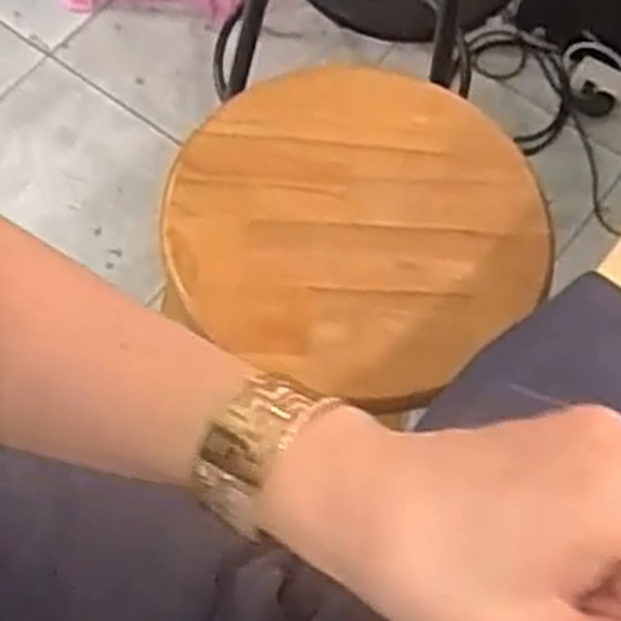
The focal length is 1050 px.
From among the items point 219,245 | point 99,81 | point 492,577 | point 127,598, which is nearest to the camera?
point 492,577

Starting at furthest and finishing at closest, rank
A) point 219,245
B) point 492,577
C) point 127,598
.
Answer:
point 219,245 → point 127,598 → point 492,577

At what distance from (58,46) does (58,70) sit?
36 mm

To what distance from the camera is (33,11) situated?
1630 mm

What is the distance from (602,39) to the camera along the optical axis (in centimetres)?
158.5

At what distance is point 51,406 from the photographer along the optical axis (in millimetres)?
333

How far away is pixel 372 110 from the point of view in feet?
2.66

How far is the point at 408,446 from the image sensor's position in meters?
0.30

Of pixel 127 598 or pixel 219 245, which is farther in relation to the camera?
pixel 219 245

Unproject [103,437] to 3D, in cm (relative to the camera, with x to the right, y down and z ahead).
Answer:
(-6.6, 4.0, 33.1)

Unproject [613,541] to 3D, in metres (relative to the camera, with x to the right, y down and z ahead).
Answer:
(0.075, 0.058, 0.264)

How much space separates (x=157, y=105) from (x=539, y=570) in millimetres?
1358

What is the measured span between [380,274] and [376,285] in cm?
1.0

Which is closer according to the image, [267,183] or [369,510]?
[369,510]

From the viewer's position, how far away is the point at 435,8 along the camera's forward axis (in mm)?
1616

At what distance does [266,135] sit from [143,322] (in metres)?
0.47

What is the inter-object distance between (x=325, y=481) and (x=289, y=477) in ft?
0.04

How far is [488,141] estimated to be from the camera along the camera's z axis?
81.4 centimetres

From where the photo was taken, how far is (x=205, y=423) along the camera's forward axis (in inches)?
12.51

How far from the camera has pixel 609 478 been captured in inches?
10.44

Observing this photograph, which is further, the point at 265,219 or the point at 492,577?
the point at 265,219

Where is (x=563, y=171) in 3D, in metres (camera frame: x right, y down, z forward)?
(0.370, -0.203, 1.580)

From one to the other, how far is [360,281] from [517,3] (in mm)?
1042
